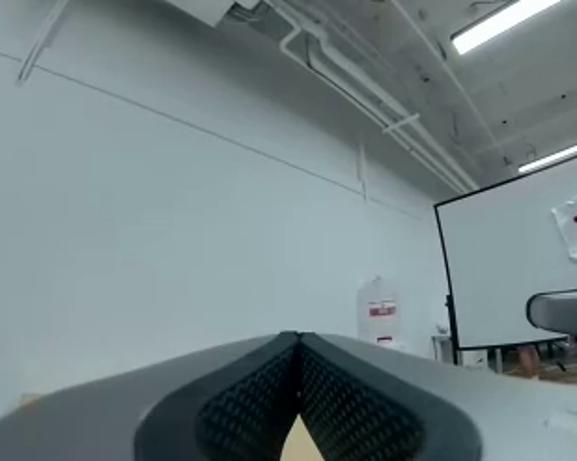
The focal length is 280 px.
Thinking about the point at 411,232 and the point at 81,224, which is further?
the point at 411,232

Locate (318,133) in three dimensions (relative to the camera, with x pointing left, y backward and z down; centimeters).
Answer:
(-24.6, -222.1, -80.0)

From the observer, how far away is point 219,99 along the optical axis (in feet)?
5.295

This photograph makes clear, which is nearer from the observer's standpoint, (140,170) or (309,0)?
(140,170)

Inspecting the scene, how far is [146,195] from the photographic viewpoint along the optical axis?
1.209 meters

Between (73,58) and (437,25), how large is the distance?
9.590 ft

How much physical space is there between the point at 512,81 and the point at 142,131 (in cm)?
408.6

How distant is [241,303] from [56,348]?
840 mm

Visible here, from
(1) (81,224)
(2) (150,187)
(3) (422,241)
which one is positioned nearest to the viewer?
(1) (81,224)

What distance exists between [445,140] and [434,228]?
117.8cm

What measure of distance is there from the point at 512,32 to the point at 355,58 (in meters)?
1.862

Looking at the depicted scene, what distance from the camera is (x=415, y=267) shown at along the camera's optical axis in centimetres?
282.1

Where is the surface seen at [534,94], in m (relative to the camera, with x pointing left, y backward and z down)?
(-3.391, -2.833, -1.796)

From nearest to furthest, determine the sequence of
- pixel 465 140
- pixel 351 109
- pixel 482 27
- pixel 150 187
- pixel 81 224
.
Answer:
pixel 81 224 < pixel 150 187 < pixel 482 27 < pixel 351 109 < pixel 465 140

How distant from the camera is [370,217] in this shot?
244.7 cm

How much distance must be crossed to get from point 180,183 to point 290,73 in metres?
1.497

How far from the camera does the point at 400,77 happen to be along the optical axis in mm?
2256

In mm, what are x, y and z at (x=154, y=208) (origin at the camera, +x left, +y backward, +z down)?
(616, -1220, -95)

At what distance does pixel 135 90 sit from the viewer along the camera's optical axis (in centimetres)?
124.8

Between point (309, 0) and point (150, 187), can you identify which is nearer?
point (150, 187)

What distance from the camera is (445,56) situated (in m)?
1.811

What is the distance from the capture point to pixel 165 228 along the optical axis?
4.062 ft

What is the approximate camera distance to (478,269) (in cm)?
134.4
